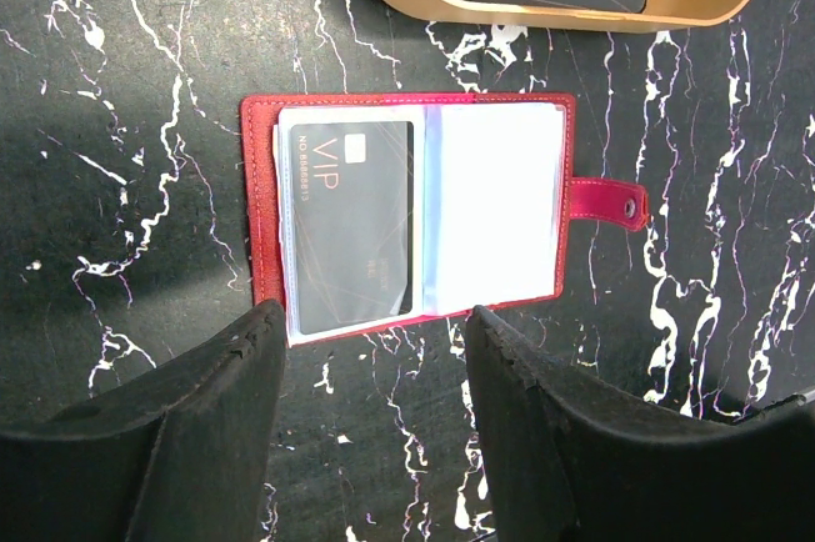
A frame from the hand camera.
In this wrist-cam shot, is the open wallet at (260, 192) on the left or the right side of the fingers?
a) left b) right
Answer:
a
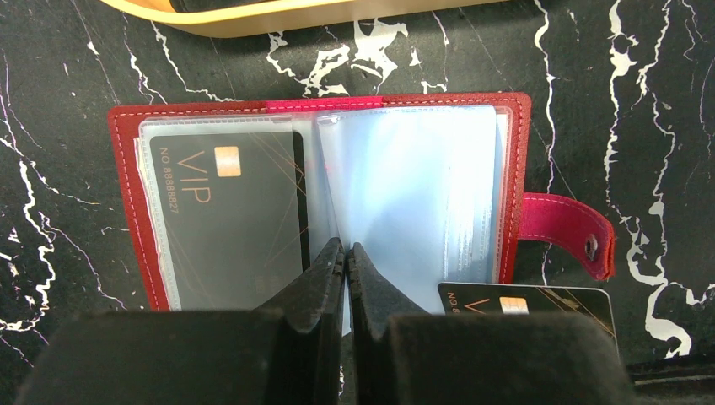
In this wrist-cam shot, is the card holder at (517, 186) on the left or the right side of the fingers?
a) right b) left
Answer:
a
